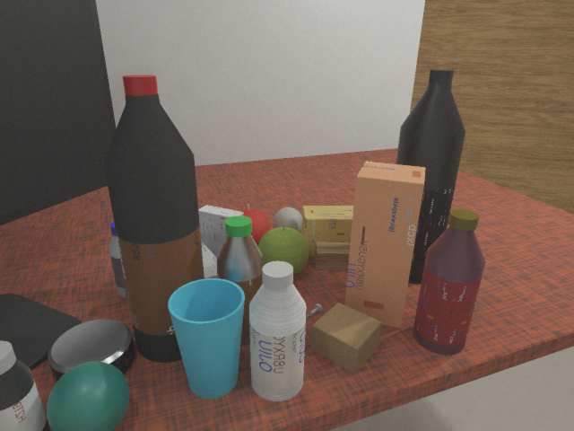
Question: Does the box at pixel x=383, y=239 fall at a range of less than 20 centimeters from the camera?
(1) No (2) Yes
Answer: 1

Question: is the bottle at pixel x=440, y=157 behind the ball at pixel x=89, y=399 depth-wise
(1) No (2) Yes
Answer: 2

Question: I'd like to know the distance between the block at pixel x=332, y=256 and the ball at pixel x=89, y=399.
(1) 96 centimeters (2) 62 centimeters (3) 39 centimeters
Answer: 3

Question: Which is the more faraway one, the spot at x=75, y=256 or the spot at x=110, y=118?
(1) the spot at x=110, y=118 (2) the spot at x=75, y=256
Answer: 2

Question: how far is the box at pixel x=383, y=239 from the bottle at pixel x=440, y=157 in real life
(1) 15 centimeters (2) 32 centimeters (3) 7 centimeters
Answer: 1

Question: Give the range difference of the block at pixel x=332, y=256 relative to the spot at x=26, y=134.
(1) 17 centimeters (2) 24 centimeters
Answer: 1

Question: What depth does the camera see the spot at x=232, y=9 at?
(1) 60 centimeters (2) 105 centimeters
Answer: 2

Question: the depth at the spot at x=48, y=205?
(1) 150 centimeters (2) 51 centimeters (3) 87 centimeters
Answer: 2

